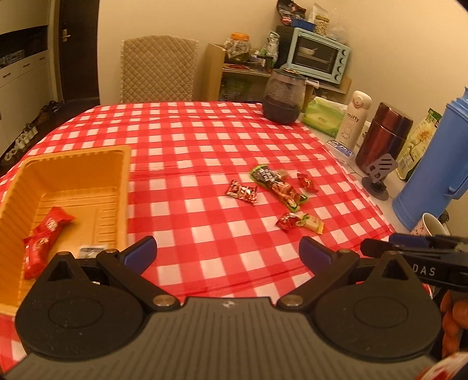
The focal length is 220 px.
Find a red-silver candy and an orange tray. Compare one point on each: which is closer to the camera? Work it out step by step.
Red-silver candy: pixel (242, 191), depth ≈ 36.7 cm
Orange tray: pixel (122, 181), depth ≈ 26.3 cm
Comparison: 26.3 < 36.7
Closer: orange tray
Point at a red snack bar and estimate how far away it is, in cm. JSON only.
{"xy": [44, 233], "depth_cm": 21.7}
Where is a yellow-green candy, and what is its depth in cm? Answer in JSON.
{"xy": [311, 223], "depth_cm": 33.3}
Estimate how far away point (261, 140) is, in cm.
54.1
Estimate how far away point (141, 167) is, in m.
0.389
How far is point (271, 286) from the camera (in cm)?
25.1
